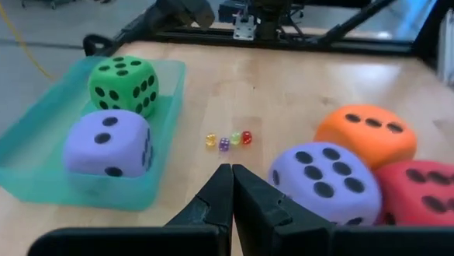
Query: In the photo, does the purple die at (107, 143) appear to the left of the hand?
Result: Yep
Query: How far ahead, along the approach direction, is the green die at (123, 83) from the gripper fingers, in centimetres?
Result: That'd be 25.0 cm.
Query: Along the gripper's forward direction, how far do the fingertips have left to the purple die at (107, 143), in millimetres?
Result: 135 mm or so.
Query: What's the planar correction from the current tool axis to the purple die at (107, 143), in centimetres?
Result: You'd move 11.2 cm to the left and 4.5 cm down.
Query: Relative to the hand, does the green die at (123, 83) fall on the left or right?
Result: The answer is left.
